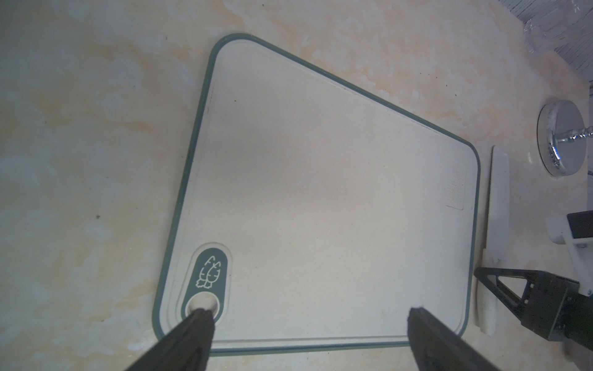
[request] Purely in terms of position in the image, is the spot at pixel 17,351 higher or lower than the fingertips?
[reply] Lower.
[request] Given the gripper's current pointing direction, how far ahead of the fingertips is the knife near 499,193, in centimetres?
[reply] Approximately 26.1 cm.
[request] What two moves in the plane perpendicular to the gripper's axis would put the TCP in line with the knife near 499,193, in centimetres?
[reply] Right 35.2 cm, down 8.1 cm.
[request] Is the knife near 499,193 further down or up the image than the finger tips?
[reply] Up.
